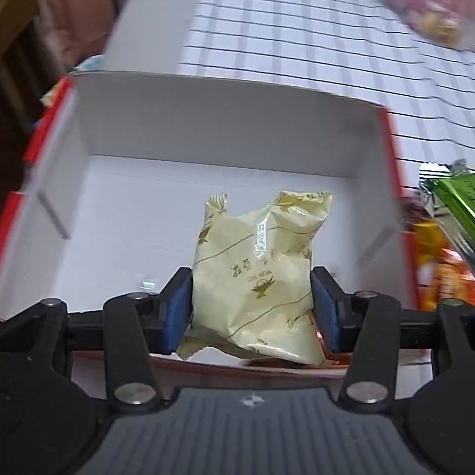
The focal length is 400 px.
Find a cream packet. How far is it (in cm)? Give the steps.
Location: (251, 298)
Opposite edges: (251, 357), (258, 209)
Apparent size = sqrt((258 - 251)^2 + (357 - 209)^2) = 148 px
Physical size: about 5.1 cm
Distance = focal length * physical size / apparent size = 400 * 5.1 / 148 = 13.8 cm
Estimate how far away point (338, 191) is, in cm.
39.7
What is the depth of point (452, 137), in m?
0.47
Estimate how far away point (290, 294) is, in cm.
12.9
